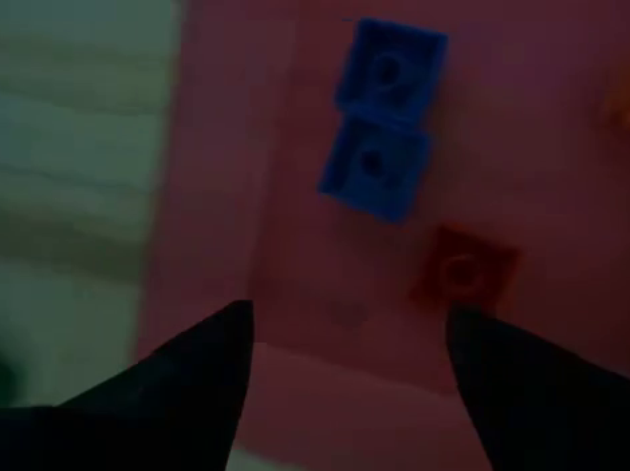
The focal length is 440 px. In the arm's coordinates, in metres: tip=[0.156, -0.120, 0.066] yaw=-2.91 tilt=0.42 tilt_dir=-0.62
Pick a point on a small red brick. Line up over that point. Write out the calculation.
Small red brick: at (459, 265)
Spot straight below the gripper: (391, 279)
Gap right in the picture ≈ 0.026 m
Gap up in the picture ≈ 0.008 m
Picture right, in the arm's axes = (cos(yaw), sin(yaw)) = (cos(-2.91), sin(-2.91)) = (-0.973, -0.230)
Picture up, in the arm's axes = (-sin(yaw), cos(yaw)) = (0.230, -0.973)
Move = gap right × picture right + gap up × picture up = 0.026 × (-0.973, -0.230) + 0.008 × (0.230, -0.973) = (-0.023, -0.014) m
New position = tip + move = (0.156, -0.120) + (-0.023, -0.014) = (0.133, -0.134) m
Distance to move = √((-0.023)² + (-0.014)²) = 0.027 m
Already lined up (within 0.02 m)? 0.027 ≥ 0.02, so no
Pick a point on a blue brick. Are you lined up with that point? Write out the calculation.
Blue brick: at (380, 121)
Spot straight below the gripper: (391, 279)
Gap right in the picture ≈ -0.002 m
Gap up in the picture ≈ 0.060 m
Picture right, in the arm's axes = (cos(yaw), sin(yaw)) = (cos(-2.91), sin(-2.91)) = (-0.973, -0.230)
Picture up, in the arm's axes = (-sin(yaw), cos(yaw)) = (0.230, -0.973)
Move = gap right × picture right + gap up × picture up = -0.002 × (-0.973, -0.230) + 0.060 × (0.230, -0.973) = (0.016, -0.058) m
New position = tip + move = (0.156, -0.120) + (0.016, -0.058) = (0.172, -0.178) m
Distance to move = √(0.016² + (-0.058)²) = 0.060 m
Lined up (within 0.02 m)? 0.060 ≥ 0.02, so no
